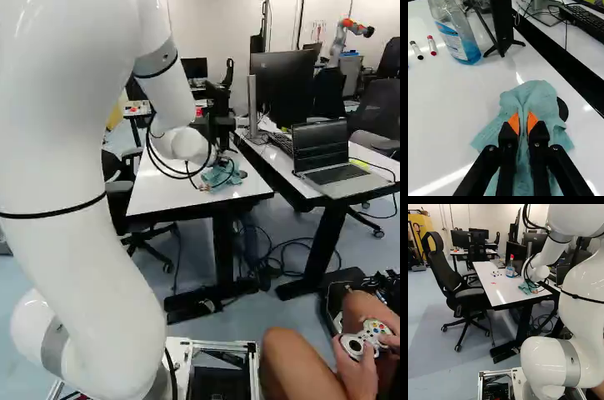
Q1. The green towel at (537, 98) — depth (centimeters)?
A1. 19.6

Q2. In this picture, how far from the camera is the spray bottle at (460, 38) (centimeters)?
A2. 32.3

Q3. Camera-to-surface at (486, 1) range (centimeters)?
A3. 27.1

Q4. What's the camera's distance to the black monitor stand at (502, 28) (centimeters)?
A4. 29.1

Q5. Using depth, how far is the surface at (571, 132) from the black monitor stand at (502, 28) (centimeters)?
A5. 29.0

